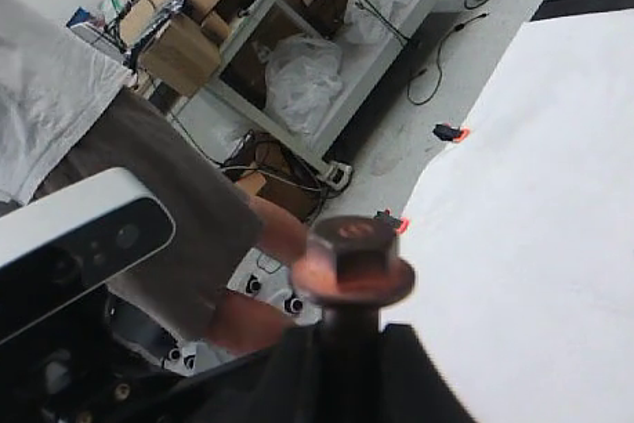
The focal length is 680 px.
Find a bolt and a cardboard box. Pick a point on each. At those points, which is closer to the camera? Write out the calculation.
Bolt: at (351, 271), depth ≈ 10.0 cm
Cardboard box: at (181, 57), depth ≈ 217.4 cm
Comparison: 10.0 < 217.4
Answer: bolt
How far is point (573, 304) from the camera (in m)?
0.53
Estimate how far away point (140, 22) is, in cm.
259.5
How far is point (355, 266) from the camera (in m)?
0.10
